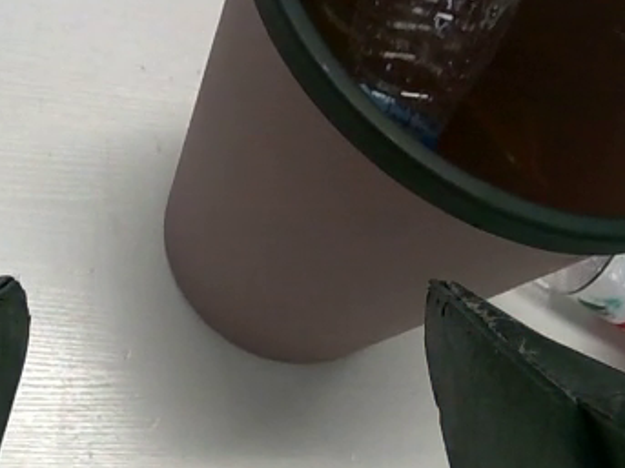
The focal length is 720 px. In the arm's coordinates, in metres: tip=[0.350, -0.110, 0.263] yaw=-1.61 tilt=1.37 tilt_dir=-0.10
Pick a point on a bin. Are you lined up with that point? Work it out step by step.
Bin: at (299, 244)
Spot straight below the gripper: (86, 462)
Error right in the image ≈ 0.055 m
Error up in the image ≈ 0.059 m
Image right, in the arm's axes = (cos(yaw), sin(yaw)) = (cos(-1.61), sin(-1.61)) = (-0.039, -0.999)
Image up, in the arm's axes = (-sin(yaw), cos(yaw)) = (0.999, -0.039)
Move = error right × image right + error up × image up = 0.055 × (-0.039, -0.999) + 0.059 × (0.999, -0.039) = (0.057, -0.057) m
Target = tip + move = (0.350, -0.110) + (0.057, -0.057) = (0.407, -0.167) m
Length of the move = √(0.057² + (-0.057)²) = 0.081 m
Lined up (within 0.02 m)? 0.081 ≥ 0.02, so no
